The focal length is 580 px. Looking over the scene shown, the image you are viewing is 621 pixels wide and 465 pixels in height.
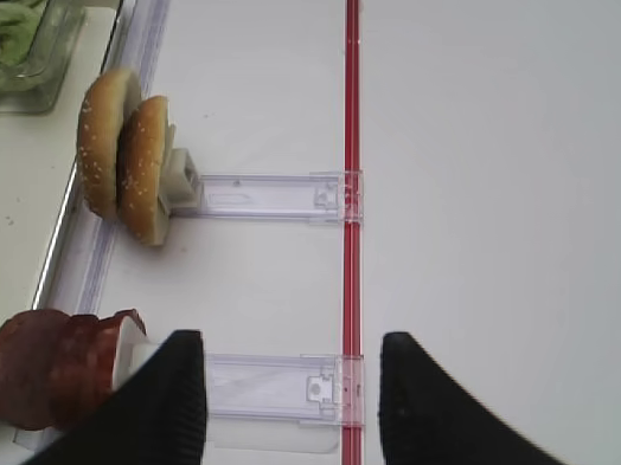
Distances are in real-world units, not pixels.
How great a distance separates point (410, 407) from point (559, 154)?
36.0 centimetres

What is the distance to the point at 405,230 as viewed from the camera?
38.1 centimetres

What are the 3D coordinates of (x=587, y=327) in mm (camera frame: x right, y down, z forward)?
(161, 55, 347)

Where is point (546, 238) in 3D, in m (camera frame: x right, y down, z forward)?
(0.151, 0.004, 0.376)

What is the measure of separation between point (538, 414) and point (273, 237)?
0.608 feet

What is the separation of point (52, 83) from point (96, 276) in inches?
6.50

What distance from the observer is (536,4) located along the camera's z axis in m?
0.481

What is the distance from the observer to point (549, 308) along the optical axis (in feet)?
1.158

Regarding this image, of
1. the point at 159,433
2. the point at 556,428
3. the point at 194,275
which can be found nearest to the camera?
the point at 159,433

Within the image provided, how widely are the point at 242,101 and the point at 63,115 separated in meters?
0.136

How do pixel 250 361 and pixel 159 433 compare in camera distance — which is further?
pixel 250 361

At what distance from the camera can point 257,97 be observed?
1.441 feet

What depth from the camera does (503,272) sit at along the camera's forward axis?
1.197ft

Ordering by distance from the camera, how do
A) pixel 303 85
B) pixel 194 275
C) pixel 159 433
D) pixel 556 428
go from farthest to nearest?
pixel 303 85 → pixel 194 275 → pixel 556 428 → pixel 159 433

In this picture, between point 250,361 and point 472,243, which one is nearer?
point 250,361

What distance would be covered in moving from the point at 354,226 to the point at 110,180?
156 mm

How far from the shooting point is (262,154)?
0.413m

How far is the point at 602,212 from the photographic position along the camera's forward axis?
0.385 metres

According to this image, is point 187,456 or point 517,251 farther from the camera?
point 517,251

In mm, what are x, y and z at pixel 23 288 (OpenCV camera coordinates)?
(-182, 35, 364)

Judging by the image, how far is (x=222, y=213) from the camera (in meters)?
0.390

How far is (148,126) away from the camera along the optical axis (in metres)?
0.323

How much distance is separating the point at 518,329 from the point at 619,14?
0.293 metres
